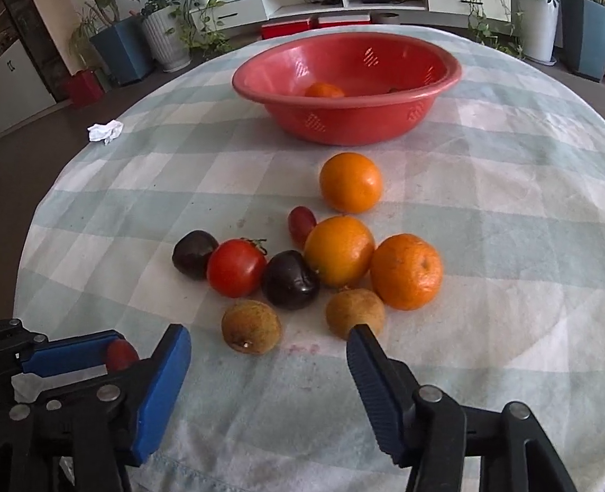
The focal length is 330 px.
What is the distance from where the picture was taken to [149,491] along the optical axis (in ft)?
0.36

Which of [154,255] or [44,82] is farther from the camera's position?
[44,82]

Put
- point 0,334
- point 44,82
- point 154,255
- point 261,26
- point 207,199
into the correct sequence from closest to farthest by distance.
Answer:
1. point 0,334
2. point 154,255
3. point 207,199
4. point 261,26
5. point 44,82

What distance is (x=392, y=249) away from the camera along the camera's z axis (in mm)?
148

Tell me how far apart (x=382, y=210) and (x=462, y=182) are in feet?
0.22

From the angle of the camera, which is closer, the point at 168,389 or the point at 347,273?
the point at 168,389

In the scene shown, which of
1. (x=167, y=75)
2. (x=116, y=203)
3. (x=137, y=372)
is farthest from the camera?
(x=167, y=75)

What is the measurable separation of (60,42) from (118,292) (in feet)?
10.46

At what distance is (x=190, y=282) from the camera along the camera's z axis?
0.19 meters

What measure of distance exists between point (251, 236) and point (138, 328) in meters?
0.10

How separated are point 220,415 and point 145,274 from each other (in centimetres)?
11.4

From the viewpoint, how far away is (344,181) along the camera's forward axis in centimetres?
18.6

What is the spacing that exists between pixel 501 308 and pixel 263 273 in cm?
13.1

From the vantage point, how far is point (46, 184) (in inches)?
56.85

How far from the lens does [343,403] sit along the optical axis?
5.28 inches

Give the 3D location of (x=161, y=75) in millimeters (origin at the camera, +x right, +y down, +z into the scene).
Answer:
(-1032, -1305, 2040)

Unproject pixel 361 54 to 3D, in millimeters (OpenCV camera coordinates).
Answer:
(69, -207, 305)

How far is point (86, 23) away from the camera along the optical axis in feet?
5.76

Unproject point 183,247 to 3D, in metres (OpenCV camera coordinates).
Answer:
(-0.072, 0.001, 0.186)

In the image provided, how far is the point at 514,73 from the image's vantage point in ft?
1.03

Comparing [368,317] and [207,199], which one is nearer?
[368,317]

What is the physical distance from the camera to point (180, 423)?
0.443 feet

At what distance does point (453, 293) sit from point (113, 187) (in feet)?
1.02
